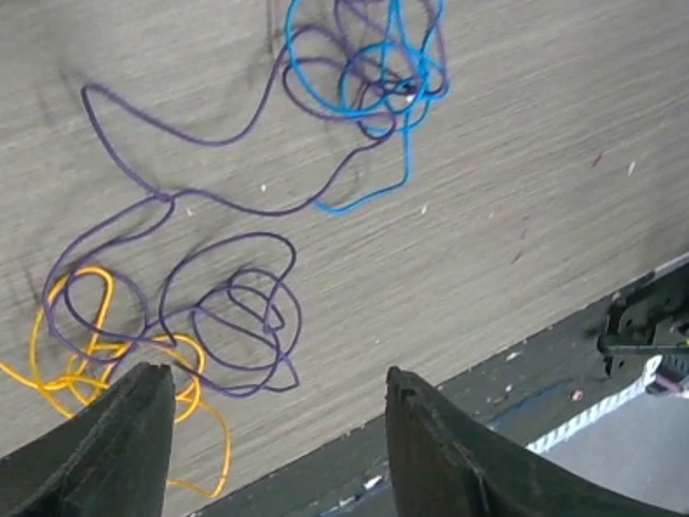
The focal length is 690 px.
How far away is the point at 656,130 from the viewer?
429 mm

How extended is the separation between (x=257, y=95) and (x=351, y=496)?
0.888 ft

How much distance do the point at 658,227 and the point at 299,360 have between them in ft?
0.913

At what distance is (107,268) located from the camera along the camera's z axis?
0.897 ft

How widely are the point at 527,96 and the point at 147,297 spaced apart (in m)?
0.214

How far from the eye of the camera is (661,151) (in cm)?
44.2

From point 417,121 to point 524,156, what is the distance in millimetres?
82

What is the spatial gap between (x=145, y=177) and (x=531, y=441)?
0.371m

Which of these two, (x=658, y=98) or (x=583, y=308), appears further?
(x=583, y=308)

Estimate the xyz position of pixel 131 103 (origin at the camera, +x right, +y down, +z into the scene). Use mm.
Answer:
(-79, -57, 250)

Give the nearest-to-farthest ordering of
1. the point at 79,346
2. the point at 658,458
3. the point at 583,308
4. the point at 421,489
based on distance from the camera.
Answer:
the point at 421,489 → the point at 79,346 → the point at 583,308 → the point at 658,458

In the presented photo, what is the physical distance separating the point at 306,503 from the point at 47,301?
21.9 centimetres

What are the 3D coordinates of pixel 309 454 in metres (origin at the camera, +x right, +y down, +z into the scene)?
(-0.020, 0.114, 0.393)

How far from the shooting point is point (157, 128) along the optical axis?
0.260 m

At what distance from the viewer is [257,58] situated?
26.9cm

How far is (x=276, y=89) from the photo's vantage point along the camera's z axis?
0.918ft

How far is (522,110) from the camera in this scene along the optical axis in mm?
361

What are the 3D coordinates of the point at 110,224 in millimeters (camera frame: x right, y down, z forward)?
(-92, -13, 266)

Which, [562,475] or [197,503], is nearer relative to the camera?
[562,475]

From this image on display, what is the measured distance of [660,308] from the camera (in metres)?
0.511

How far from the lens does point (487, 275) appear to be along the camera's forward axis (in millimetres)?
405

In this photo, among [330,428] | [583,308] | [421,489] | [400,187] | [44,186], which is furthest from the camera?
[583,308]

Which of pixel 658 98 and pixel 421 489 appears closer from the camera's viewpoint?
pixel 421 489
